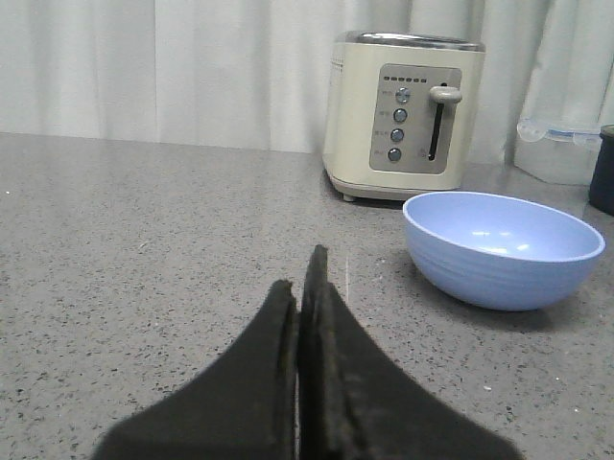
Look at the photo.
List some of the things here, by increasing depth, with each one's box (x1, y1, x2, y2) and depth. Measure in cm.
1. blue bowl: [403, 192, 605, 310]; 29.6 cm
2. cream toaster: [322, 32, 485, 200]; 47.8 cm
3. clear plastic container: [514, 119, 602, 185]; 66.4 cm

